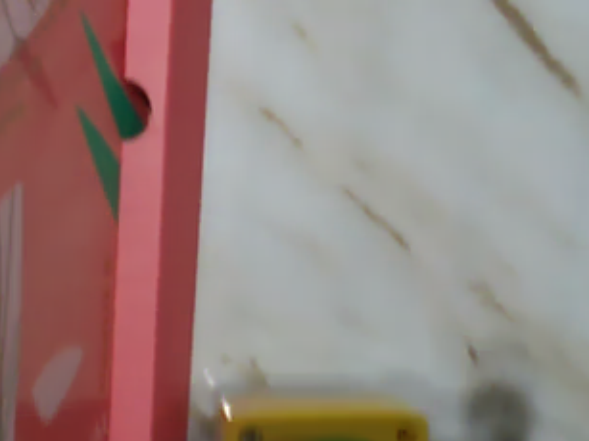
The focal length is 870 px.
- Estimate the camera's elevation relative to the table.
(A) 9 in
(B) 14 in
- (B) 14 in
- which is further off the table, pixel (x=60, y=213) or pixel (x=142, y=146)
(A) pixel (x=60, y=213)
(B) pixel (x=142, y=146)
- (A) pixel (x=60, y=213)
